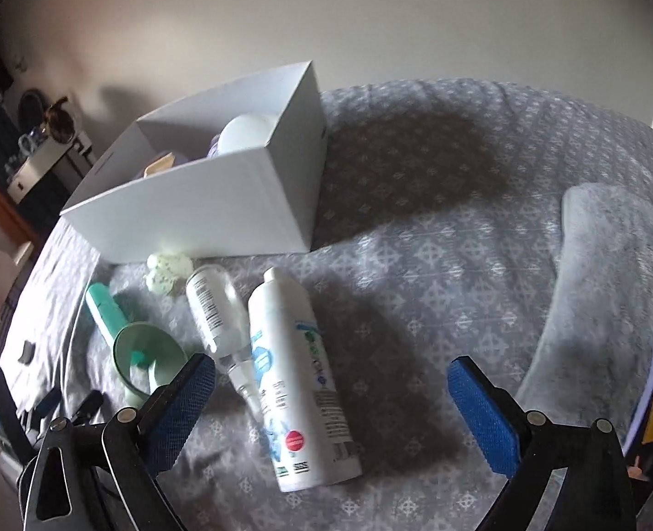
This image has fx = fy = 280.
Give the depth of the spot at pixel <199, 239> relative to the camera.
About 239 mm.
What's the camera depth reading for the spot at pixel <131, 343>?
About 183 mm.
What's the camera depth reading for the spot at pixel <129, 168>?
About 332 mm.
Need the farther of the spot at pixel <402, 364> and the spot at pixel <450, 244> from the camera.
The spot at pixel <450, 244>.
Compare the spot at pixel <323, 430> with the spot at pixel <439, 365>: which one is closer to the camera?
The spot at pixel <323, 430>.
